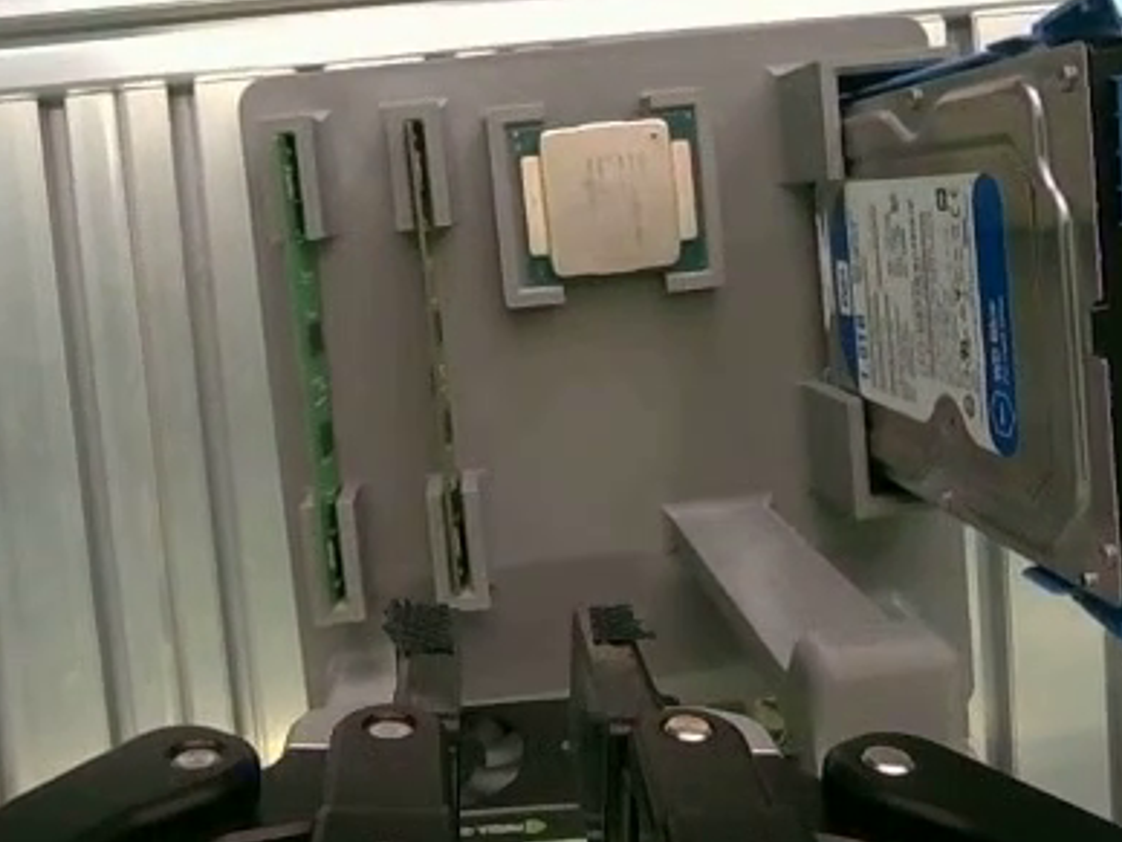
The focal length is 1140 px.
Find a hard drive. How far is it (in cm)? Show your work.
Pixel: (1022, 302)
Edges: (1028, 50), (1028, 556)
Span in pixels = 556 - 50 = 506 px
Physical span ≈ 10.1 cm
Distance from the camera = focal length * physical span / span in pixels = 1140 * 10.1 / 506 = 22.8 cm
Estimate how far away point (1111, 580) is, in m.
0.20
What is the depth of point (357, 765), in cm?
9.9
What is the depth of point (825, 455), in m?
0.33
